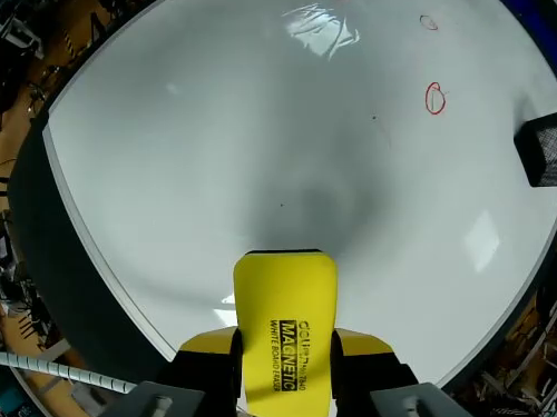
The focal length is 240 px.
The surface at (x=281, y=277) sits 9 centimeters from the camera.
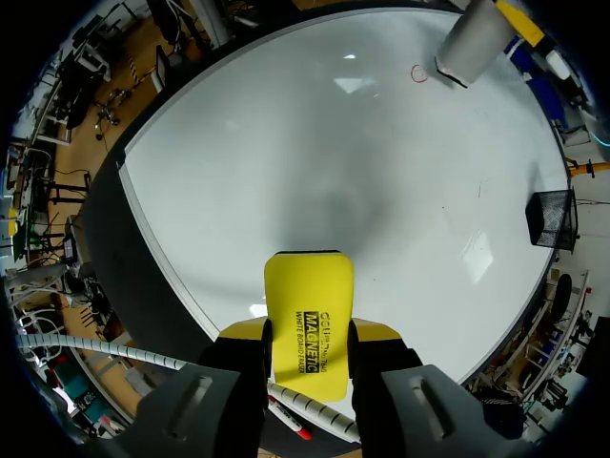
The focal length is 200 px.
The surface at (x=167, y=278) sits 17 centimeters from the camera.
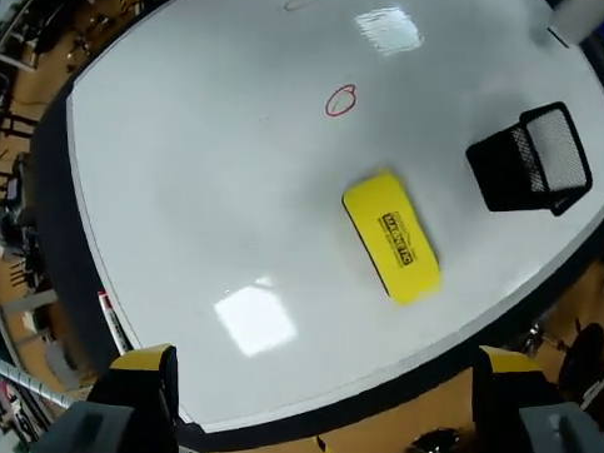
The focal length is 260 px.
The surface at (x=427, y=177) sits 23 centimeters from the camera.
